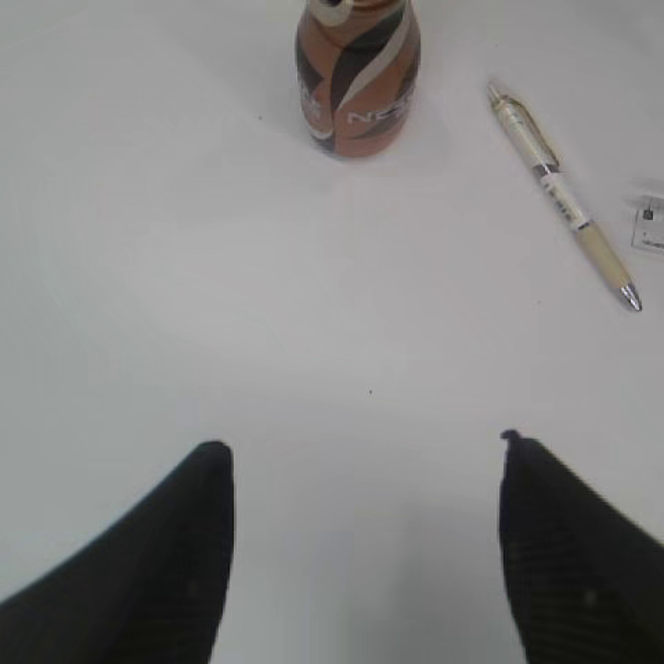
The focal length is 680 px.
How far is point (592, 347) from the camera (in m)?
0.371
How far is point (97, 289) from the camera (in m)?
0.364
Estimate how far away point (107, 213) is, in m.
0.368
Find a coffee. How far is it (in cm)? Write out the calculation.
Position in the image: (357, 74)
Endpoints: (298, 79), (415, 79)
Size in pixels = 415 − 298 = 117 px
True size ≈ 5.3 cm
Distance from the camera = focal length × true size ÷ size in pixels = 680 × 5.3 ÷ 117 = 30.8 cm
